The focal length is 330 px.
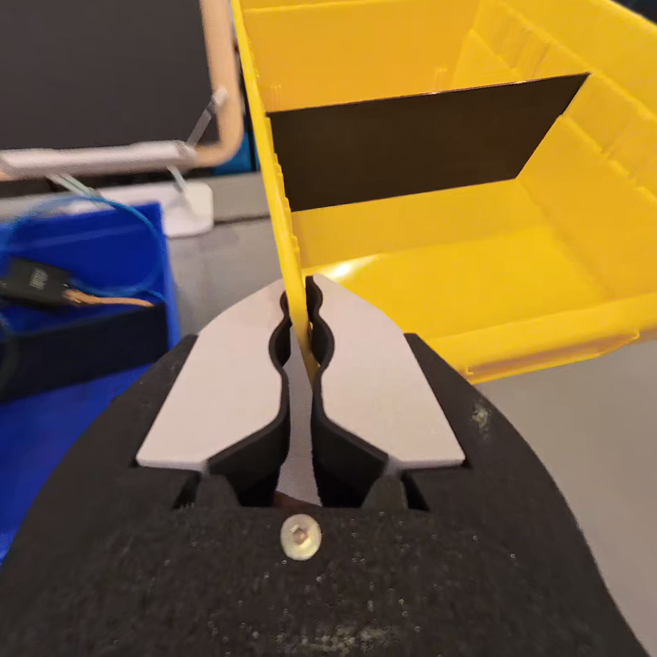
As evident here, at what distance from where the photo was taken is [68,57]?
32.4 centimetres

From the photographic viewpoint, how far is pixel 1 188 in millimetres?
1830

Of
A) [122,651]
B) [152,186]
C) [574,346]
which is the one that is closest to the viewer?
[122,651]

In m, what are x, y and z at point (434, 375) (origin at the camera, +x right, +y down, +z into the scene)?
(0.026, 0.011, 0.085)

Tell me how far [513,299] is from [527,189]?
98 millimetres

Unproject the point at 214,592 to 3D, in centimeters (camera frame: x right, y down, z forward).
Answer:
(-1.5, 3.4, 4.5)

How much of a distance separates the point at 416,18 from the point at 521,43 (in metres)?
0.083

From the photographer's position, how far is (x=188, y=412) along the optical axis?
0.072 metres

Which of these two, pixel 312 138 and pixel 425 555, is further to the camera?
pixel 312 138

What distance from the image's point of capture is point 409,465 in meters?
0.066

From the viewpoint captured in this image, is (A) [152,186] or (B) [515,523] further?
(A) [152,186]

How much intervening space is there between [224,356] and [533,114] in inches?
9.65

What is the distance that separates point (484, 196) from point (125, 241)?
14.17 inches

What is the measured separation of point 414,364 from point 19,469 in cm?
33.0

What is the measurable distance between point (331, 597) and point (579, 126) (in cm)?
27.9

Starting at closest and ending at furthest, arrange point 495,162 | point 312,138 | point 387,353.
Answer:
1. point 387,353
2. point 312,138
3. point 495,162

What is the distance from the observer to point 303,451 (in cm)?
28.2

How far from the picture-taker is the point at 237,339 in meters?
0.092

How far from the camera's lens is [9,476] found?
9.89 inches

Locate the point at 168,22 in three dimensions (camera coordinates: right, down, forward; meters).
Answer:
(-0.181, -0.348, 0.341)

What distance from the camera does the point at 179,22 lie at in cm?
34.4

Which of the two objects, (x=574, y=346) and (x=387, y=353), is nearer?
(x=387, y=353)

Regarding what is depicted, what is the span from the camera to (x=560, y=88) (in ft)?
0.655
